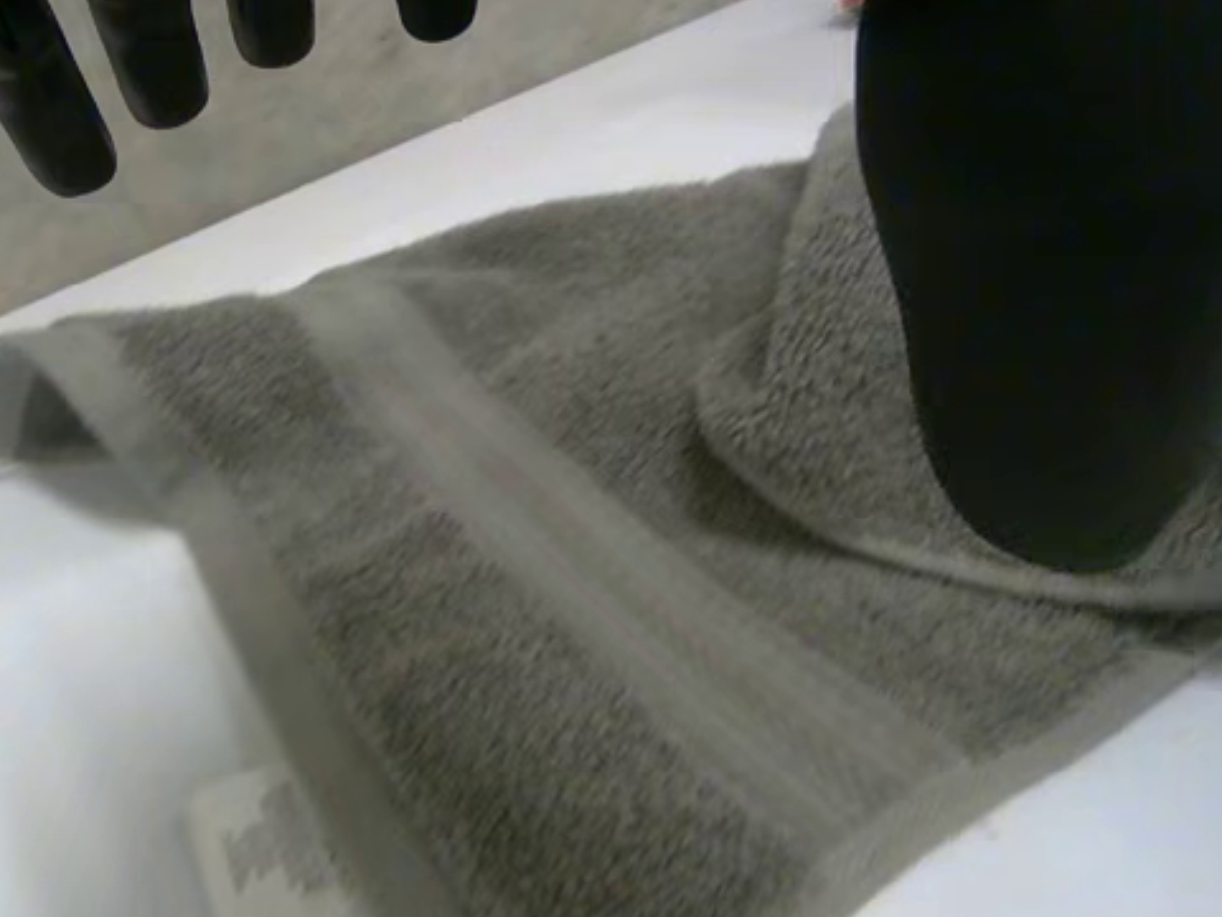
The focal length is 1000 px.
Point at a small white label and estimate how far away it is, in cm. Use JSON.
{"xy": [260, 859], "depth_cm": 20.9}
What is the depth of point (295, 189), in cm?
70.1
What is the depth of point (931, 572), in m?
0.23
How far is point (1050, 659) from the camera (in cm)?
20.9
